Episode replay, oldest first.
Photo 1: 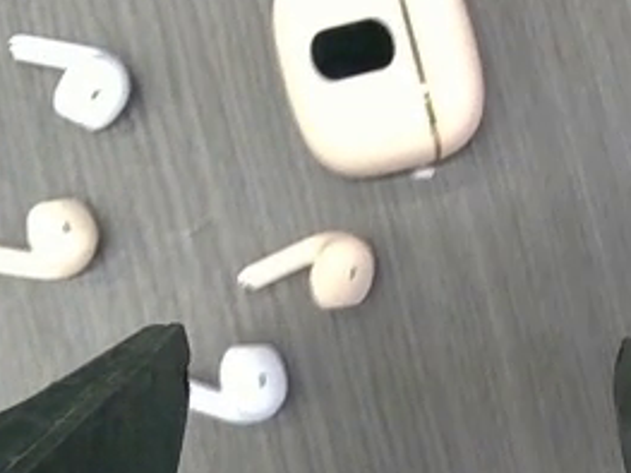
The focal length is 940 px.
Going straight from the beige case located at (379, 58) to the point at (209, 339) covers 3.1 inches.
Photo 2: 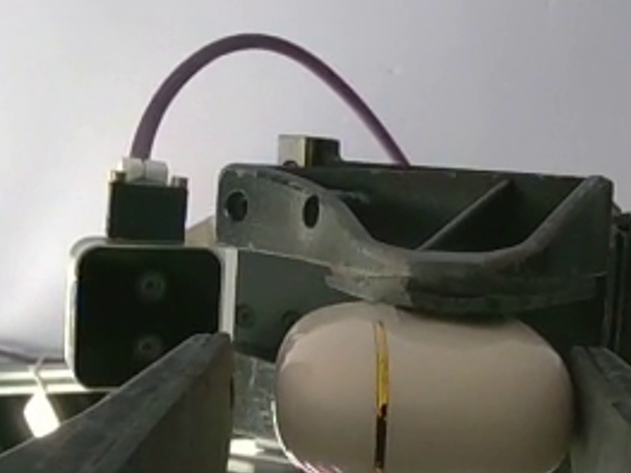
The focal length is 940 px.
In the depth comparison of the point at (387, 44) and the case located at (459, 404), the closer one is the case located at (459, 404).
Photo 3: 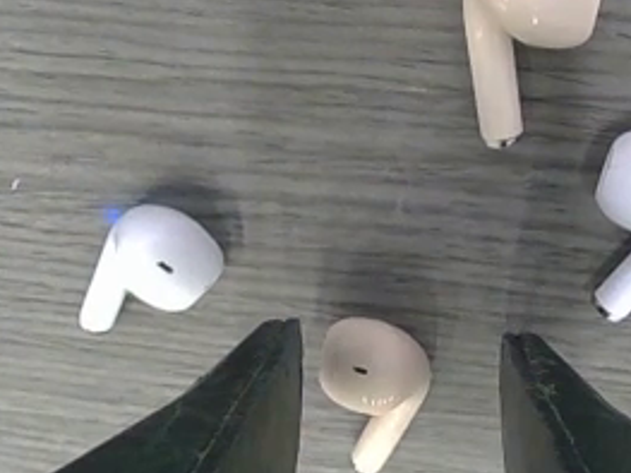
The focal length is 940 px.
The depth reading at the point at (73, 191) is 6.3 inches.
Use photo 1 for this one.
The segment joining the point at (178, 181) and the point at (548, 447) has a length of 4.3 inches.
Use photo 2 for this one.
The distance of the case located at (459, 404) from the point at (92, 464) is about 2.1 inches.
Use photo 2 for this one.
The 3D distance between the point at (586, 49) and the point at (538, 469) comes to 23.4 inches.
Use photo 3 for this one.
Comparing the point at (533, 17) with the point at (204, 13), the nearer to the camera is the point at (533, 17).
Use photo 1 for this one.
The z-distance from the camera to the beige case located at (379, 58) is 8.2 inches.
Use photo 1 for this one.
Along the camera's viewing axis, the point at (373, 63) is 8.2 inches out.
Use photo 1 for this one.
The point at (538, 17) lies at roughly 9.1 inches from the camera.
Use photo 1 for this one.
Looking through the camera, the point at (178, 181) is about 9.1 inches away.
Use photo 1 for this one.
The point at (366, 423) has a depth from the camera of 8.9 inches.
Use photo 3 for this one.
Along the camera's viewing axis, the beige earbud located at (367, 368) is 5.8 inches out.
